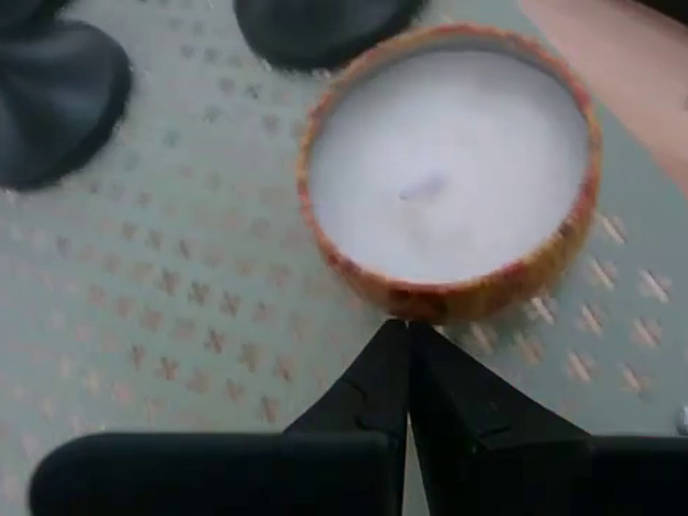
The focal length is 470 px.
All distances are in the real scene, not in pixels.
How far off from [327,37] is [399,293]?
0.291ft

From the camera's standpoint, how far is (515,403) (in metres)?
0.065

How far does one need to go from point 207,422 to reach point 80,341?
0.050 m

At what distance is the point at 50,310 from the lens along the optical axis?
0.484 feet

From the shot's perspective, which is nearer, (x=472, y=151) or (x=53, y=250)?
(x=472, y=151)

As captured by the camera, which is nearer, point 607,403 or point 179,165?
point 607,403

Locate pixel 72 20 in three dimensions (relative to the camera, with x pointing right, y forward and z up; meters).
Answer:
(-0.101, 0.176, 0.088)

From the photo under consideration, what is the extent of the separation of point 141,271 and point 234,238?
0.103ft

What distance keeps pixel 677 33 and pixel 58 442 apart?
37.6 cm

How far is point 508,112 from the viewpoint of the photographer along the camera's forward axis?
3.98 inches

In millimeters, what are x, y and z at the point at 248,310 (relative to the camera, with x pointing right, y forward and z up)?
(-26, 129, -14)

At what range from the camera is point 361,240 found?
0.100 m

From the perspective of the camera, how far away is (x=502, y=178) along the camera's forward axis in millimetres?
97

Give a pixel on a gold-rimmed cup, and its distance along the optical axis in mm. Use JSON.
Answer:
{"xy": [449, 158], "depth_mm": 103}

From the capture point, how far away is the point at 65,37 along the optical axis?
0.549 ft

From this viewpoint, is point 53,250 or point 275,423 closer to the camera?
point 275,423

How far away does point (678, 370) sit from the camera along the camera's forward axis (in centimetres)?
9.5

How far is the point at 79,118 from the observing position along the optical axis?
0.525 ft
